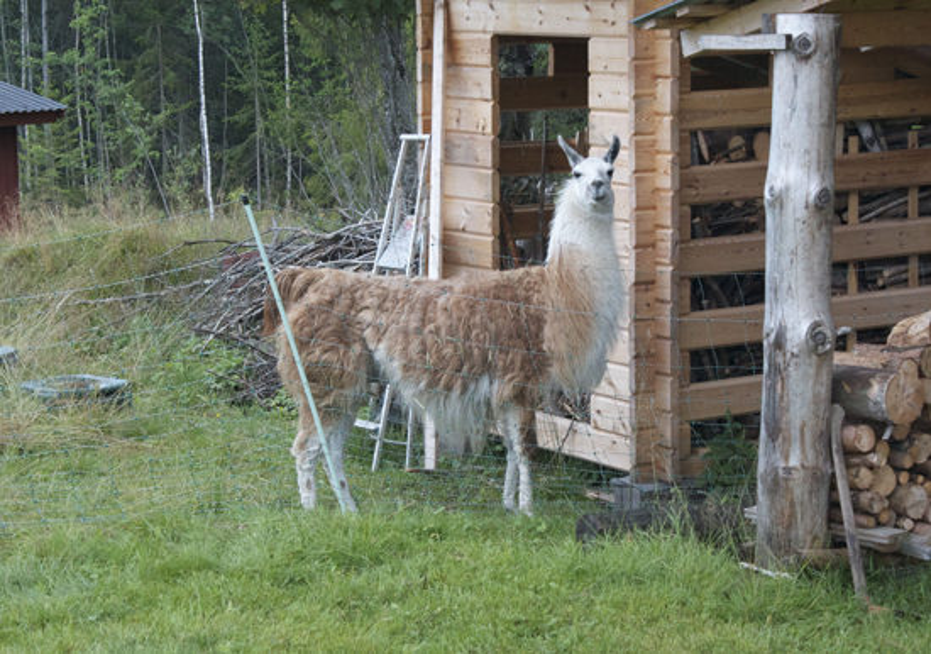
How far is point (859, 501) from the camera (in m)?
9.086
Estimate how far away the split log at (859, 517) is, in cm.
914.8
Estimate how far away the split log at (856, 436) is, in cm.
909.4
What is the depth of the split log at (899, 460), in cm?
926.6
